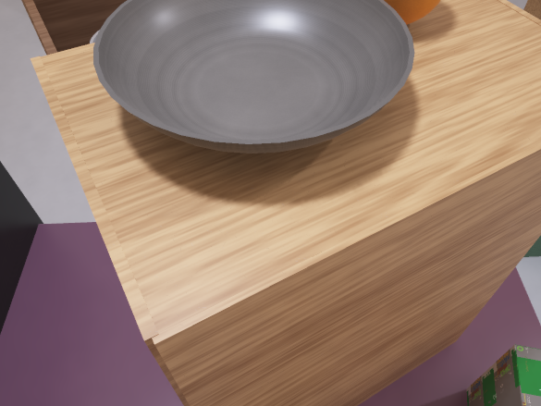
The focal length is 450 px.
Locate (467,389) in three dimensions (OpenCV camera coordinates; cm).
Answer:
(27.6, 26.1, 61.1)

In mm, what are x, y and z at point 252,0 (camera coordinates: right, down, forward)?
(-13, -152, 343)

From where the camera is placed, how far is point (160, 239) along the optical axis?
23.4cm

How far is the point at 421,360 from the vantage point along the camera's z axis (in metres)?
0.614

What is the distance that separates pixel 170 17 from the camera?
0.325 meters

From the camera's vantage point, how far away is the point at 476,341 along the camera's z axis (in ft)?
2.162

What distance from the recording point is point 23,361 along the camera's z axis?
65.9 cm

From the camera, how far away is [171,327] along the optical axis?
8.00 inches

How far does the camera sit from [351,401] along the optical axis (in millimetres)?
561

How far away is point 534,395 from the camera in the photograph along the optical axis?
453 millimetres

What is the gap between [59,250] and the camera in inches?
30.62

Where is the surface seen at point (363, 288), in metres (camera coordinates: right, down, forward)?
(0.060, 0.055, 0.285)
